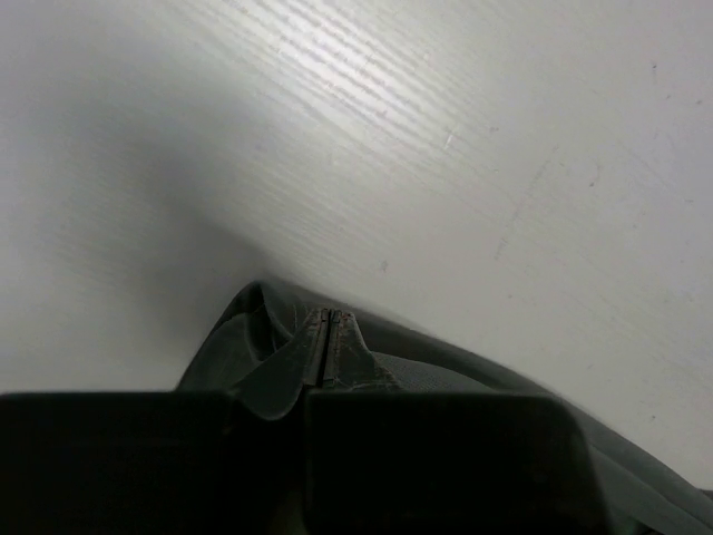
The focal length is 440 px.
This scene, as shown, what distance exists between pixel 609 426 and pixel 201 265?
303 mm

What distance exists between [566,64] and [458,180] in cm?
7.1

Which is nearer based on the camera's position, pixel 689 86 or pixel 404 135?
pixel 404 135

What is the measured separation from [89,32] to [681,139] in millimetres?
282

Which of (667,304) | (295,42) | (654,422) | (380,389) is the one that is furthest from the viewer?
(654,422)

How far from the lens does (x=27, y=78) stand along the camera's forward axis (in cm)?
15.9

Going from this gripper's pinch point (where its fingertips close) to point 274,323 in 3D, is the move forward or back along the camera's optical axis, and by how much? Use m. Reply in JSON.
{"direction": "forward", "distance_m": 0.063}

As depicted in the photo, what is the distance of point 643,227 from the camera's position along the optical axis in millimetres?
248

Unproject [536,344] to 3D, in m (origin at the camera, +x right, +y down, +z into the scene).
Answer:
(0.115, 0.045, 0.265)

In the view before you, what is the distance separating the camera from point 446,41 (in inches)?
7.30

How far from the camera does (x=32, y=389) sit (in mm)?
206

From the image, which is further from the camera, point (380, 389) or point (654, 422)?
point (654, 422)

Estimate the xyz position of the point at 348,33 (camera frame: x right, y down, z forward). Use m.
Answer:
(0.000, -0.096, 0.176)

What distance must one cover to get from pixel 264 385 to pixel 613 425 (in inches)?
12.69

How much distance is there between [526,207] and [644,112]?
0.07 metres

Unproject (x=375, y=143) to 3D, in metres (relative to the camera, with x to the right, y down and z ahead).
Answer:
(0.013, -0.058, 0.196)

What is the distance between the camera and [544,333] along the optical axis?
26.3 cm

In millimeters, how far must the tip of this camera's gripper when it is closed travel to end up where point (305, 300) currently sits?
71

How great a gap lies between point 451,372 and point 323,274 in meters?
0.10

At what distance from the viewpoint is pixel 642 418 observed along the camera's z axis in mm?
318

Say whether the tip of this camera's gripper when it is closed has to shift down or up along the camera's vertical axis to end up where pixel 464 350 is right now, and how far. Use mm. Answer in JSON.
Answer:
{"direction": "down", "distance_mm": 29}

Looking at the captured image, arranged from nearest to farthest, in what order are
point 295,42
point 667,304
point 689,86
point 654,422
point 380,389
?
point 380,389 → point 295,42 → point 689,86 → point 667,304 → point 654,422

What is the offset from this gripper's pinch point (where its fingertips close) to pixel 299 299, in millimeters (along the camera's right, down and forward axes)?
(-19, -3, 68)

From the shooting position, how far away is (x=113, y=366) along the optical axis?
0.21 m

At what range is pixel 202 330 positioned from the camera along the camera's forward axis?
21.3 cm

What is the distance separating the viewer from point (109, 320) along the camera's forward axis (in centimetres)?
20.1

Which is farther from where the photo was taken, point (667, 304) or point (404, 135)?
point (667, 304)
